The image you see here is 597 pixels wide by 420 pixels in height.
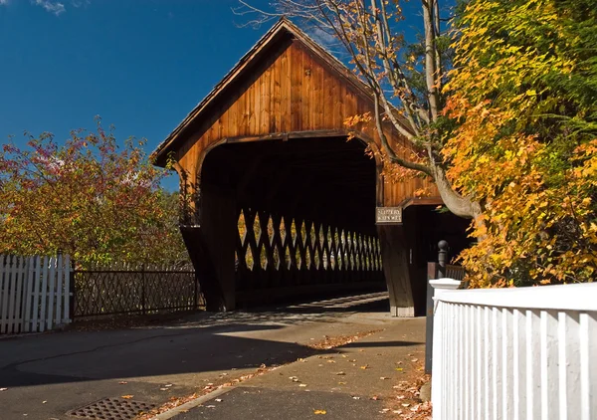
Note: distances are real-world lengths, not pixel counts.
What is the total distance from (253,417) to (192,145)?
34.8 ft

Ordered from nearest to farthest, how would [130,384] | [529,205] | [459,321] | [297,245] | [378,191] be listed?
1. [459,321]
2. [529,205]
3. [130,384]
4. [378,191]
5. [297,245]

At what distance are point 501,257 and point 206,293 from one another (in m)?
11.4

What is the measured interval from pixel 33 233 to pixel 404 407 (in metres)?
11.8

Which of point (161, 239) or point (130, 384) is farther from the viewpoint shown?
point (161, 239)

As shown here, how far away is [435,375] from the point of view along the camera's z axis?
470cm

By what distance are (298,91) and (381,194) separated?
10.6ft

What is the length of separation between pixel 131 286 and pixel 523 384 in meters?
13.0

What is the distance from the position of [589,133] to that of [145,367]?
584 cm

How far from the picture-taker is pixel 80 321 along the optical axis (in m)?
12.3

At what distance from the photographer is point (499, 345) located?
2.14 meters

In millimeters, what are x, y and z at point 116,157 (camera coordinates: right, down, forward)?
(-4952, -1424, 15898)

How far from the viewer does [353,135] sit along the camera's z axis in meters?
11.8

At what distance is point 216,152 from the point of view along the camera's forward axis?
1511cm

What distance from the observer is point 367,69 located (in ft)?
30.5

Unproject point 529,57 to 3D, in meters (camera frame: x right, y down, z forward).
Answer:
(2.54, -1.67, 6.39)

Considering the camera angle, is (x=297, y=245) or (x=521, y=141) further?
(x=297, y=245)

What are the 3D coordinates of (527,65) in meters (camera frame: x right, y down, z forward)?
(2.34, -1.47, 5.94)

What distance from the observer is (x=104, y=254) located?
46.9 feet

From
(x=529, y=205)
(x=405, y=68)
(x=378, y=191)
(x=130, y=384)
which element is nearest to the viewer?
(x=529, y=205)

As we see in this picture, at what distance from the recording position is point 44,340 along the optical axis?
10070mm

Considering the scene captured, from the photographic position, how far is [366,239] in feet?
107

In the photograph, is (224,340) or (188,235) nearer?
(224,340)
